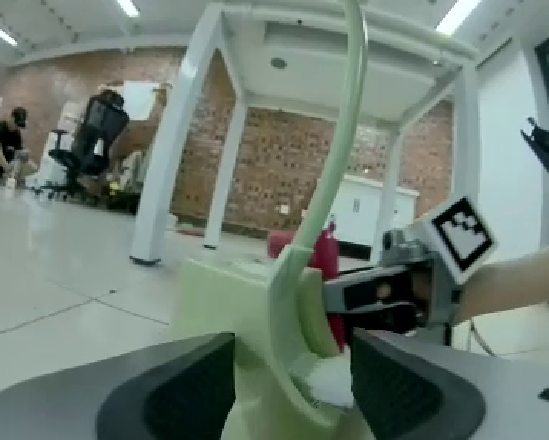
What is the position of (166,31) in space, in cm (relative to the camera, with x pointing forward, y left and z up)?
(291.9, 174.7, 297.2)

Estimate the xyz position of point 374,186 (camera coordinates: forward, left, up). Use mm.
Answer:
(2213, -1013, 344)

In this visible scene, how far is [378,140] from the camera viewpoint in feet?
8.901

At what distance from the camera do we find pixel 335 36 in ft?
1.765

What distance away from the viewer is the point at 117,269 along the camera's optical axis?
41.2cm

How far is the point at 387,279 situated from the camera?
0.185 m

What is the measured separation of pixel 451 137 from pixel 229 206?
10.512 feet

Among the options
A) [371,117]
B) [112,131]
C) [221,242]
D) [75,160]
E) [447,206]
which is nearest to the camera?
[447,206]

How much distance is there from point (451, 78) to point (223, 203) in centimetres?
96.0

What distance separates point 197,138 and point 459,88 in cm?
276.0

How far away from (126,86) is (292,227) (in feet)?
8.722

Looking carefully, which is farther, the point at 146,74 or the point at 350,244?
the point at 146,74

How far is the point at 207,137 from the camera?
2737 millimetres

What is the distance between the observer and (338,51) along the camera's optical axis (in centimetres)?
54.6

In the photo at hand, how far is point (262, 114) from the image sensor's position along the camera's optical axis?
274.6 cm

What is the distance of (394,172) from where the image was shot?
98.6cm

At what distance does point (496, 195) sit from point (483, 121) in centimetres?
99.5

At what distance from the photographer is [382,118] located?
971mm

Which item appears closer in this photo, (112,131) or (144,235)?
(144,235)

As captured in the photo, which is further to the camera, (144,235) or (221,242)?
(221,242)

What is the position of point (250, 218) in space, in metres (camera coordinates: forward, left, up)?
(2.679, 0.275, 0.018)

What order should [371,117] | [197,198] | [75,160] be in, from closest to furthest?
[371,117] < [75,160] < [197,198]

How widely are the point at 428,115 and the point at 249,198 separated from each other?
2.729m
